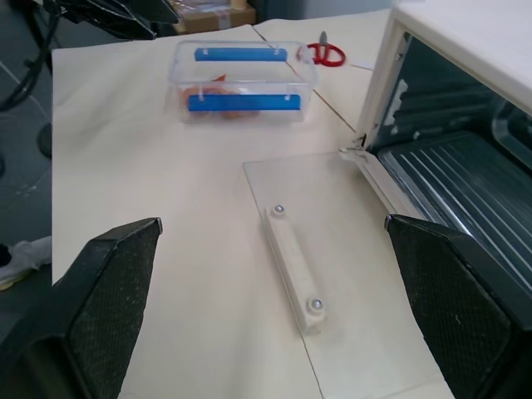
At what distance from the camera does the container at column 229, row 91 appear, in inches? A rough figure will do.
Estimated at 16 inches.
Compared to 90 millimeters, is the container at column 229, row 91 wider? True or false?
true
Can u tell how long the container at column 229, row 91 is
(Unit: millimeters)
Around 196 millimeters long.
